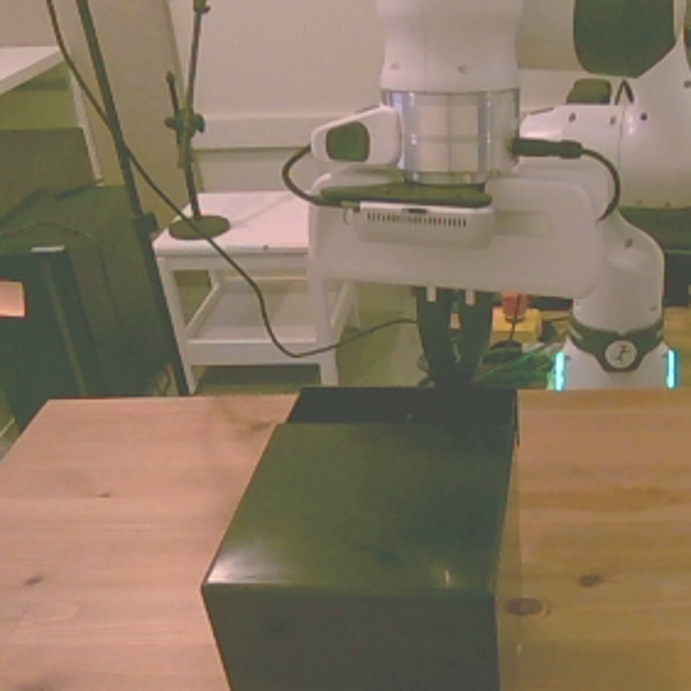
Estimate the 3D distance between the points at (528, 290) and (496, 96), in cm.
12.0
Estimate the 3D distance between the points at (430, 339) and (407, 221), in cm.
8.2
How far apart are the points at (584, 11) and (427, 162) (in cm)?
13.6
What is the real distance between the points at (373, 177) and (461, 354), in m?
0.131
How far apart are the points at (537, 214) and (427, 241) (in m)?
0.076
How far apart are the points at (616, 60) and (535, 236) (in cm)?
12.2
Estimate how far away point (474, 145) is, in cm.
56.9
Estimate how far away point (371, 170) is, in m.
0.597
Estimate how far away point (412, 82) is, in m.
0.558
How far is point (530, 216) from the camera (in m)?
0.599
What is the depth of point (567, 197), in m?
0.584
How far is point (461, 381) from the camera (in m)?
0.669
